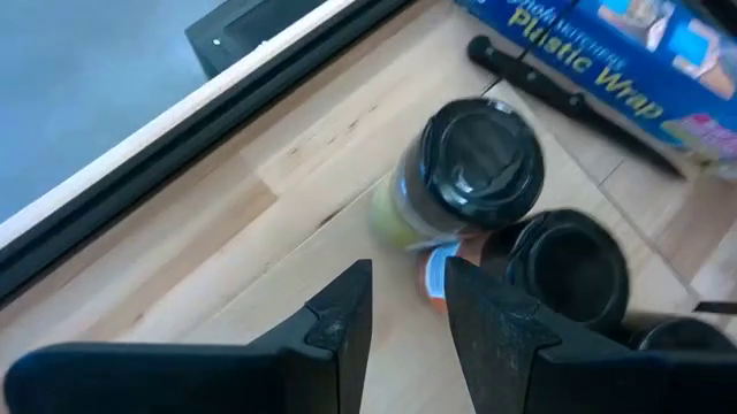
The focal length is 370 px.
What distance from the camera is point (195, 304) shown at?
0.233 meters

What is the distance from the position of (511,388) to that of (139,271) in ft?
0.779

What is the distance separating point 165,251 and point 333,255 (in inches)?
4.47

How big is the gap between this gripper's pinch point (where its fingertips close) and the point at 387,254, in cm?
10.5

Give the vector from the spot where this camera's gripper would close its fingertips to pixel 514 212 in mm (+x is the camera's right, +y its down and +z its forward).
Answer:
(35, -18, 9)

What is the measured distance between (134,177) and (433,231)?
194 millimetres

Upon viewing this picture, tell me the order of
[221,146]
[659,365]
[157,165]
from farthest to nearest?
[221,146] > [157,165] > [659,365]

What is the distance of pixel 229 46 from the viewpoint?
0.561 meters

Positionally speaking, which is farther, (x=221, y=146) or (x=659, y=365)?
(x=221, y=146)

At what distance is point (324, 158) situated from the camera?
26.5 centimetres

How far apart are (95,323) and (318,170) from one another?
166mm

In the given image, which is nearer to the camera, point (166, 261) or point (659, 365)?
point (659, 365)

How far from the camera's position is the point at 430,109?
28.6cm

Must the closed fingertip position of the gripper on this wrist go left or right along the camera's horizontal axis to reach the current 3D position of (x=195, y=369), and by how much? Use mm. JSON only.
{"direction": "left", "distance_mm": 27}

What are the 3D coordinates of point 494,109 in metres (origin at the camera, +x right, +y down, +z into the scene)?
(0.041, -0.033, 0.123)

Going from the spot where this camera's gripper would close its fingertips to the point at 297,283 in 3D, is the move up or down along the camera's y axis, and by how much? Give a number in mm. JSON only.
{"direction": "down", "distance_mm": 21}

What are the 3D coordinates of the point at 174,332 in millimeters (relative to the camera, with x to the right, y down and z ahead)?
(-121, 76, 227)

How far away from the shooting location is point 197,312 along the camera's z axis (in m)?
0.232

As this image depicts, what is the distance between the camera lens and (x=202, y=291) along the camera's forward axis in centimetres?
23.5

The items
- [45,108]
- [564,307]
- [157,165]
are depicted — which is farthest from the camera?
[45,108]

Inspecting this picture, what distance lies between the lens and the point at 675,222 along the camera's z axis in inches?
12.01

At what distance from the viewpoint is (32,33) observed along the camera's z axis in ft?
3.343

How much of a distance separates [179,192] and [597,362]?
25.4cm

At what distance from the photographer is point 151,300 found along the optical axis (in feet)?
0.753

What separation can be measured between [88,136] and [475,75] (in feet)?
3.604

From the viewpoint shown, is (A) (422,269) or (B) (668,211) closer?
(A) (422,269)

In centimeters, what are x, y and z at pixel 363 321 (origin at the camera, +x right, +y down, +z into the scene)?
(-0.2, 2.5, 8.3)
